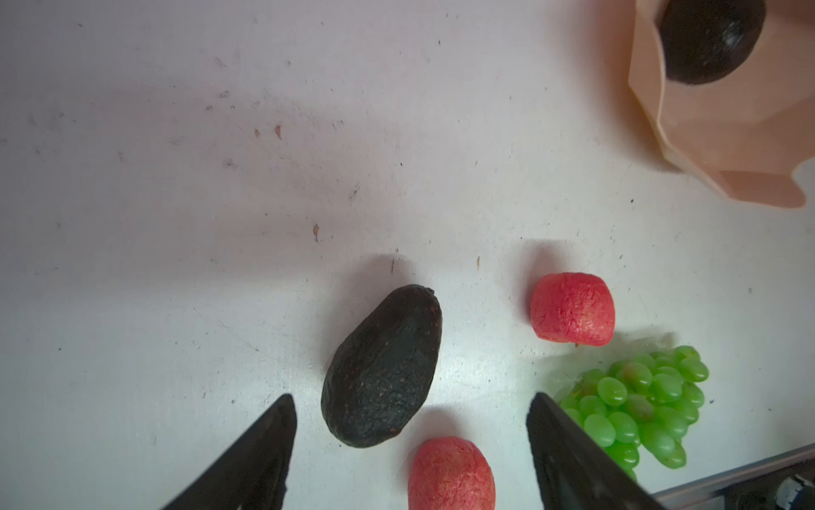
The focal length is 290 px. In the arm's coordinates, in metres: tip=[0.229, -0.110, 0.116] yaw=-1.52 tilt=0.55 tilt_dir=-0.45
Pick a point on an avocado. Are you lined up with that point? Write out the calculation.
Avocado: pixel (383, 364)
Going straight down, the gripper lands at: (375, 354)
Gap right in the image ≈ 0.004 m
Gap up in the image ≈ -0.005 m
Image right, in the arm's axes = (cos(yaw), sin(yaw)) = (cos(-1.52), sin(-1.52)) = (0.051, -0.999)
Image up, in the arm's axes = (-sin(yaw), cos(yaw)) = (0.999, 0.051)
Move = gap right × image right + gap up × image up = 0.004 × (0.051, -0.999) + (-0.005) × (0.999, 0.051) = (-0.005, -0.004) m
Target = tip + move = (0.229, -0.110) + (-0.005, -0.004) = (0.224, -0.114) m
Length of the move = √((-0.005)² + (-0.004)²) = 0.006 m
Lined up (within 0.02 m)? 0.006 < 0.02, so yes
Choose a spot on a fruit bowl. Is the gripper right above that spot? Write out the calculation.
Fruit bowl: pixel (734, 128)
Going straight down, the gripper lands at: (375, 354)
Gap right in the image ≈ 0.348 m
Gap up in the image ≈ 0.160 m
Image right, in the arm's axes = (cos(yaw), sin(yaw)) = (cos(-1.52), sin(-1.52)) = (0.051, -0.999)
Image up, in the arm's axes = (-sin(yaw), cos(yaw)) = (0.999, 0.051)
Move = gap right × image right + gap up × image up = 0.348 × (0.051, -0.999) + 0.160 × (0.999, 0.051) = (0.178, -0.339) m
Target = tip + move = (0.229, -0.110) + (0.178, -0.339) = (0.407, -0.449) m
Length of the move = √(0.178² + (-0.339)²) = 0.383 m
Lined up (within 0.02 m)? 0.383 ≥ 0.02, so no
